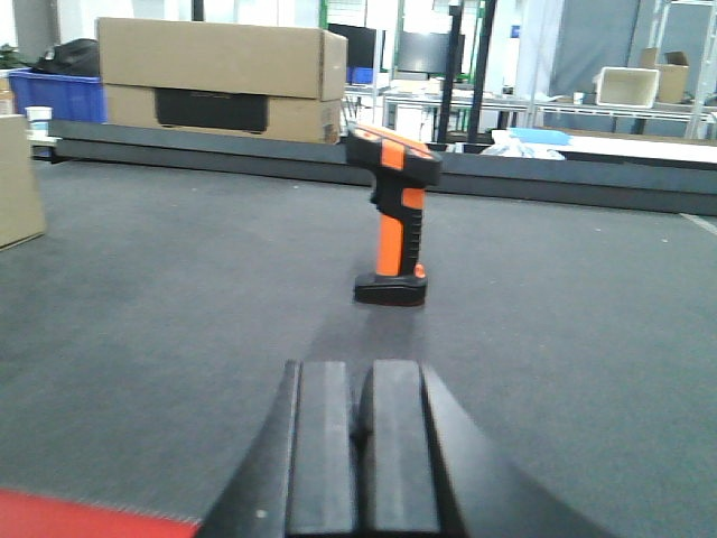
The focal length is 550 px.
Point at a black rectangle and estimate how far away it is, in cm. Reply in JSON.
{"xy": [180, 107], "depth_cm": 117.2}
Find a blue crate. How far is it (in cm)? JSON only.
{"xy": [75, 98], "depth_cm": 136.1}
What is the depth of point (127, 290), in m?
0.584
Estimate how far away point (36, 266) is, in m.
0.634
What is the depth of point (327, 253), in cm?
72.9
